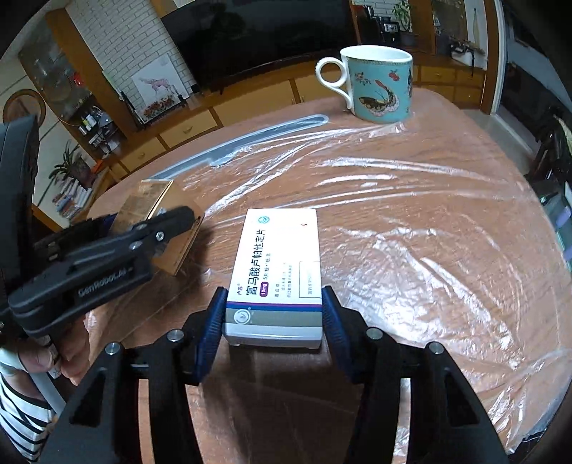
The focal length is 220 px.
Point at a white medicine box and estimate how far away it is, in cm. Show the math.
Position in the image: (279, 264)
Endpoints: (232, 274), (320, 279)
Size in the image = √((320 − 232)² + (279 − 274)²) = 88 px
True size ≈ 4.7 cm
Distance = focal length × true size ÷ size in the image = 220 × 4.7 ÷ 88 = 11.8 cm
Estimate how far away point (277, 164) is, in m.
0.21
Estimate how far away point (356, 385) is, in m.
0.10
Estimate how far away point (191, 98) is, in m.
1.45
